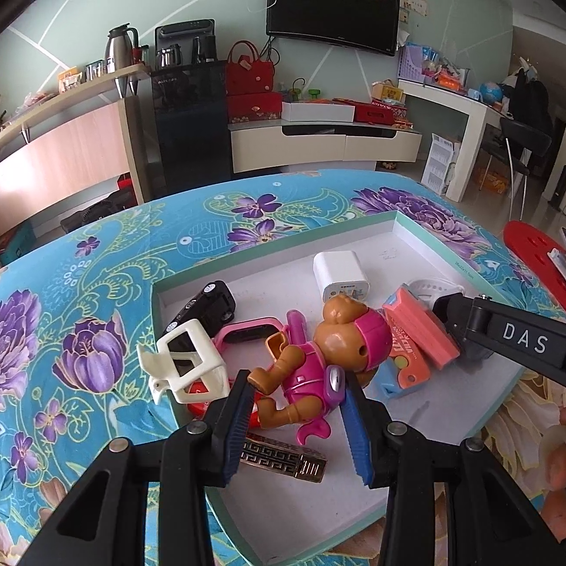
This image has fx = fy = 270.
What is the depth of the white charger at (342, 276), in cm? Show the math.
Actual size ~ 4.5 cm
Opposite edges: (315, 276), (366, 276)
Size in the image = 366 - 315 = 51 px
Depth = focal length * actual size / size in the image = 270 * 4.5 / 51 = 23.8 cm
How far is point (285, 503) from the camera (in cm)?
13.0
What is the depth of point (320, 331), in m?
0.128
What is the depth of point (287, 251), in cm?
26.3
